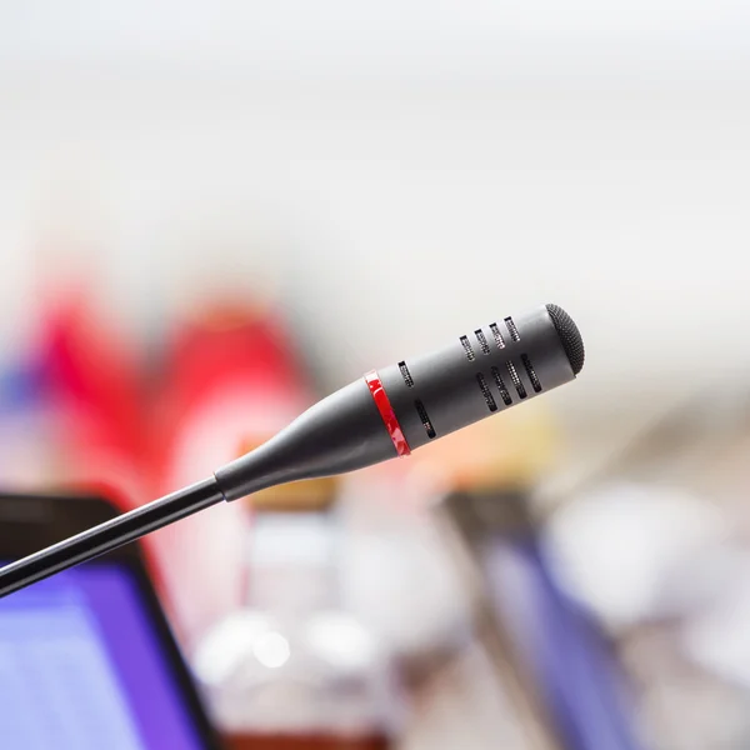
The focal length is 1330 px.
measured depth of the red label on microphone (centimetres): 28
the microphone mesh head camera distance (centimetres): 28
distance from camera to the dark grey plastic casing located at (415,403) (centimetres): 28
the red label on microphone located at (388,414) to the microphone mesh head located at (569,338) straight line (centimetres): 4
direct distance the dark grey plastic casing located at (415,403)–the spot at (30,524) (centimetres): 13
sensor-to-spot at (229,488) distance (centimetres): 28
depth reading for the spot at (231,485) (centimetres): 28
